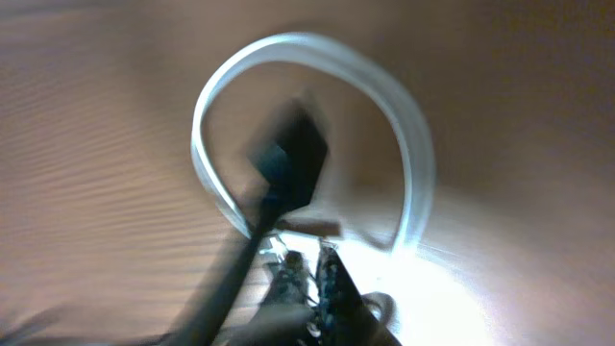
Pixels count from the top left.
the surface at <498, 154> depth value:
5 in
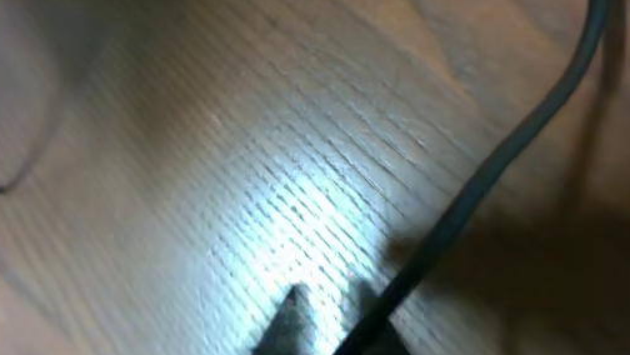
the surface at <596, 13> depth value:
3 in
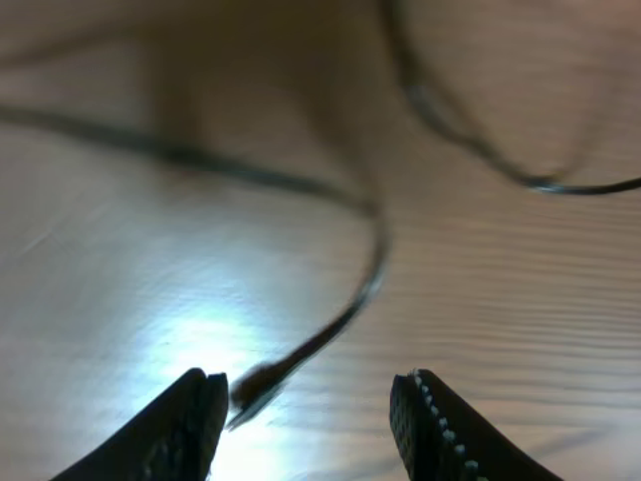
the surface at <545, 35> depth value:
6 in
